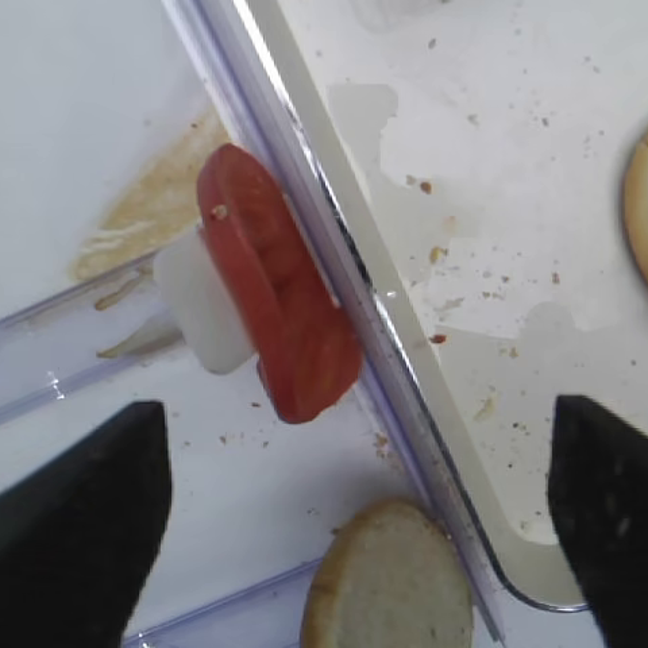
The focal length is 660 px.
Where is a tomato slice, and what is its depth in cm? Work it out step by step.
Pixel: (305, 340)
Edge pixels: (221, 147), (329, 405)
Span in the image = √((329 - 221)² + (405 - 147)²) = 280 px
True span ≈ 8.6 cm
Depth = focal length × true span / span in the image = 660 × 8.6 / 280 = 20.3 cm
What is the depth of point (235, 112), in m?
0.218
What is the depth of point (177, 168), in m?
0.223
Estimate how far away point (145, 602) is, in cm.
26.7
